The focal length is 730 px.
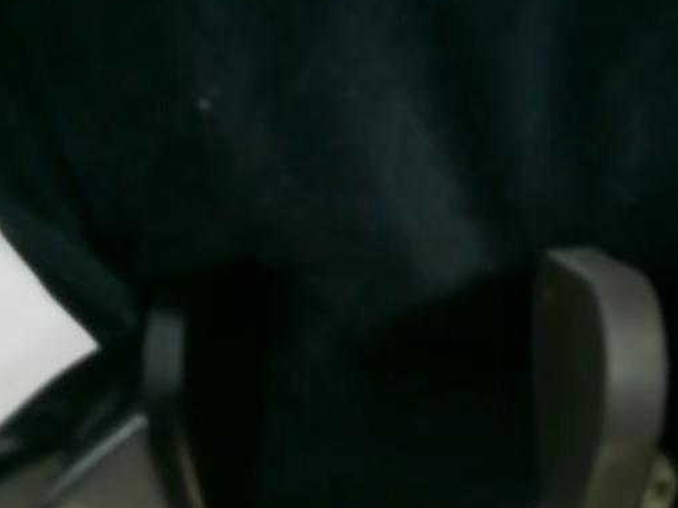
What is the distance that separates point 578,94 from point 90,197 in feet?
0.230

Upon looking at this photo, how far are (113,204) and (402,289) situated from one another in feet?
0.143

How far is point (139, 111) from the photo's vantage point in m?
0.106

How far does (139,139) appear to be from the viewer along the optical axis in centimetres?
10.7

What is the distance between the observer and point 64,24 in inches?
4.09

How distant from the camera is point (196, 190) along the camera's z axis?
10.8 cm

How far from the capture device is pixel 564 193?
3.94 inches

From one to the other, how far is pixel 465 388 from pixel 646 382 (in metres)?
0.038

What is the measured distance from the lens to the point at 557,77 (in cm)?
9.5

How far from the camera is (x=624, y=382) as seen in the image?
77 millimetres

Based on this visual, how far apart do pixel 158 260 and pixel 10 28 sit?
3.5 centimetres

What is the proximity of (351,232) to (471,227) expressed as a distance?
0.056ft

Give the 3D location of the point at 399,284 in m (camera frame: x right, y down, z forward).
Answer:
(0.009, 0.005, 0.107)

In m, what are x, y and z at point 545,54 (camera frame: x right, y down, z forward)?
(0.026, -0.025, 0.094)

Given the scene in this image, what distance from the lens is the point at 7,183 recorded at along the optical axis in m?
0.112

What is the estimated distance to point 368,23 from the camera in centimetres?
9.5

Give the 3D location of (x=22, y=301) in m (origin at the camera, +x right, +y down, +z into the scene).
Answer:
(-0.055, 0.009, 0.136)

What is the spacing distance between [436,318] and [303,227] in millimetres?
24
